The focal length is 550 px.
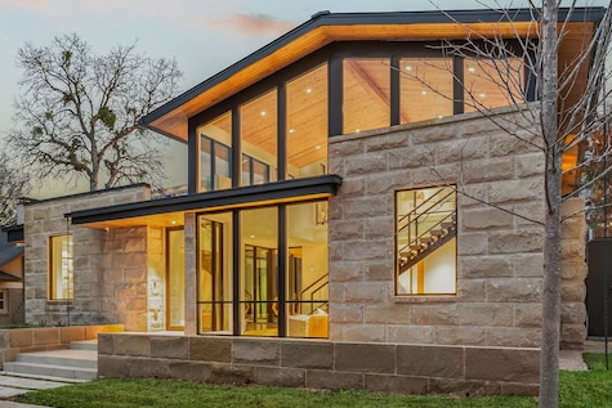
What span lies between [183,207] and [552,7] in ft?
24.7

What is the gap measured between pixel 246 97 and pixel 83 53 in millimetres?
19016

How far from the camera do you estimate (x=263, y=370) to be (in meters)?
8.48

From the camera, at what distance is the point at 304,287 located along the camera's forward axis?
9.32m

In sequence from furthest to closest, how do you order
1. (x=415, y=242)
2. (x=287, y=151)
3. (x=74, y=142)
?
(x=74, y=142) > (x=287, y=151) > (x=415, y=242)

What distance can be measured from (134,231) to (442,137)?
7947 mm

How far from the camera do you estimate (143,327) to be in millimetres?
12636

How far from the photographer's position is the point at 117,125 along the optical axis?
1023 inches

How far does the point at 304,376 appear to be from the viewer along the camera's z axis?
26.7ft

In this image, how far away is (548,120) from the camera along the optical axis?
457cm

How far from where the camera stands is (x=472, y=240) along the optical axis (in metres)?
7.54

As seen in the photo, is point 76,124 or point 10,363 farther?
point 76,124

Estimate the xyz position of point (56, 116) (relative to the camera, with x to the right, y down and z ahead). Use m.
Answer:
(-11.70, -4.10, 25.45)

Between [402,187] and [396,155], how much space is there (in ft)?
1.64

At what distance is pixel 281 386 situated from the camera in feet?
27.1

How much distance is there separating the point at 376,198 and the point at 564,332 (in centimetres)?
464

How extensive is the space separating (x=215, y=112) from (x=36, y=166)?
18.7 m

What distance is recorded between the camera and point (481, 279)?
7.45 meters

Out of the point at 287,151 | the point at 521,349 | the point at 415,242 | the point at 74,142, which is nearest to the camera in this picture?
the point at 521,349

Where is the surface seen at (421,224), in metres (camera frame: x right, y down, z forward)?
(1.68, 0.30, 8.08)

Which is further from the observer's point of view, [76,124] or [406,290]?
[76,124]

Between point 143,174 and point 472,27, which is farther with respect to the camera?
point 143,174

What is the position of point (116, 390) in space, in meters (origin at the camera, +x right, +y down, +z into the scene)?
(-2.82, 2.78, 8.13)
